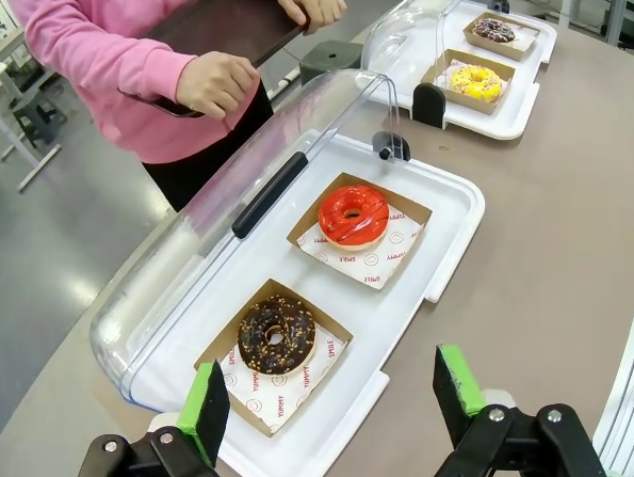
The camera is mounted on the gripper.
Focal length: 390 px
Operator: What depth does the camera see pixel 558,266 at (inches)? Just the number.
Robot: 17.1
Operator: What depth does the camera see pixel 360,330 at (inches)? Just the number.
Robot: 17.2
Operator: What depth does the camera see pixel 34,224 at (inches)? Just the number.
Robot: 85.2
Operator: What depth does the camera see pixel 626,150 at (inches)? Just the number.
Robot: 19.8
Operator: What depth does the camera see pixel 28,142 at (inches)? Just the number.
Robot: 109.6
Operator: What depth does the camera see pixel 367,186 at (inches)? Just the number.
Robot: 20.5
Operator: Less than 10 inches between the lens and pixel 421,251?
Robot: No
